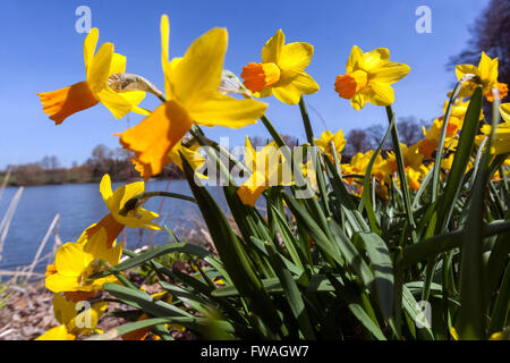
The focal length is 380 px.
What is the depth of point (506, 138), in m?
0.25
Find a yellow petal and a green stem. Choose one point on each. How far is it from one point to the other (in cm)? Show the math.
Yellow petal: pixel (166, 53), depth ≈ 18.4 cm
Green stem: pixel (401, 172), depth ≈ 32.7 cm
Difference in the image plane ≈ 17.8 cm
Depth difference = 32.7 − 18.4 = 14.3 cm
Straight-line distance = √(difference in the image plane² + depth difference²) = √(17.8² + 14.3²) = 22.8 cm
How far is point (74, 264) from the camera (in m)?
0.26
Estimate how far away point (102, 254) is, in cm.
26.7
